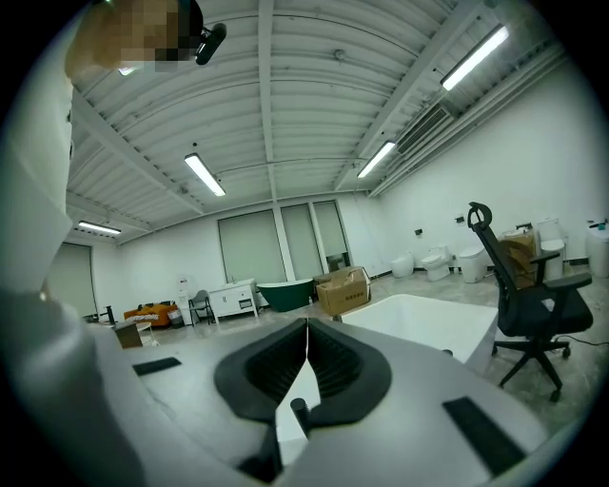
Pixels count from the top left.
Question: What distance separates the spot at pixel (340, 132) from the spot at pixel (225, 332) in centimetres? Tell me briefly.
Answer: It's about 410 centimeters.

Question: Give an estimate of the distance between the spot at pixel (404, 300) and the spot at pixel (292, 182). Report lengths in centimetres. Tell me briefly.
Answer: Straight line: 328 centimeters.

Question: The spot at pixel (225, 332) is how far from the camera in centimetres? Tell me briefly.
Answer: Roughly 222 centimeters from the viewpoint.

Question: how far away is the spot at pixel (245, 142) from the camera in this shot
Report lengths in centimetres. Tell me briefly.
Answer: Maybe 182 centimeters.

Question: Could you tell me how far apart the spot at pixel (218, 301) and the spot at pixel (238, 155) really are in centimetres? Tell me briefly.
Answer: That's roughly 302 centimeters.

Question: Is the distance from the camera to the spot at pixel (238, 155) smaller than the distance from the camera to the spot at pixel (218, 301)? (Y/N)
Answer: Y

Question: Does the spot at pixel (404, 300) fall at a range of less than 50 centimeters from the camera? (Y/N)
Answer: N

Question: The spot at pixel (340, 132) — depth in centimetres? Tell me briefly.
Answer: That's 203 centimeters.

